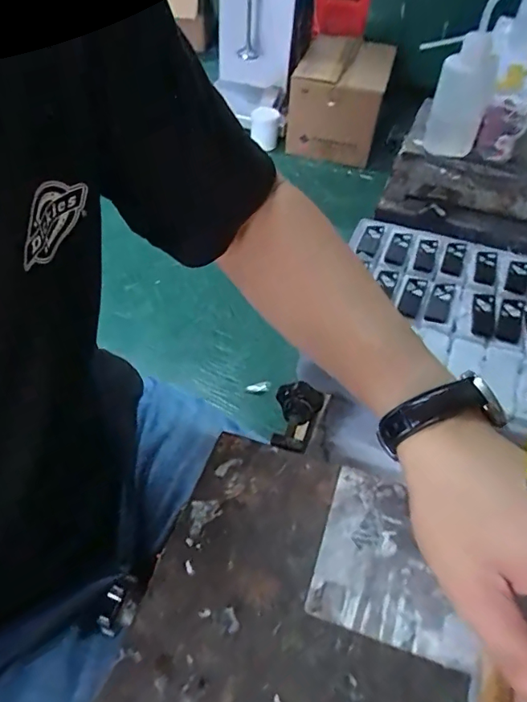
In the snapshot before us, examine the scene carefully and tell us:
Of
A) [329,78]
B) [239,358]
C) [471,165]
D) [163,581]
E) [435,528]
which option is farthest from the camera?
[329,78]

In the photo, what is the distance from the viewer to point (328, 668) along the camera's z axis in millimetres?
257

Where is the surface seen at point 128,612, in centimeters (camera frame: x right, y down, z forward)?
(-8.0, 15.6, 28.9)

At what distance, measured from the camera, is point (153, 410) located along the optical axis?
0.477 m

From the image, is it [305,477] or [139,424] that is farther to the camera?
[139,424]

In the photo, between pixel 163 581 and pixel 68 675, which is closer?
pixel 163 581

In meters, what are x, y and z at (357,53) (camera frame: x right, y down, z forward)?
(0.367, -1.158, 1.882)

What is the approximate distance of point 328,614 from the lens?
0.897 feet

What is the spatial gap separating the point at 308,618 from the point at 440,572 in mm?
80

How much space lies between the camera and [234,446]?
34.5cm

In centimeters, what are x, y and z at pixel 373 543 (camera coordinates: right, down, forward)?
(6.9, 12.0, 30.1)

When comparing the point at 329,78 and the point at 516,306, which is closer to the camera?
the point at 516,306

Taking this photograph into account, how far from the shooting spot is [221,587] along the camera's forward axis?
0.927 ft

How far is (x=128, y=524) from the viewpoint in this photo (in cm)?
41.8

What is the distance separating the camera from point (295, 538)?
0.304 meters

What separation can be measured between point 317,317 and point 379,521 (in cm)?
14.0

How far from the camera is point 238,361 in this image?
4.154 ft

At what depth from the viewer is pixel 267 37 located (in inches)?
71.14

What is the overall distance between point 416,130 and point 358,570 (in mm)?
574

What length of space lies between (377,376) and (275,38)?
6.228 ft

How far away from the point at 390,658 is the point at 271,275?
0.246 m

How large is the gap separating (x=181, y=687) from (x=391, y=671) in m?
0.111

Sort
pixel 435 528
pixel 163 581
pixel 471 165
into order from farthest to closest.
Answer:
pixel 471 165, pixel 163 581, pixel 435 528
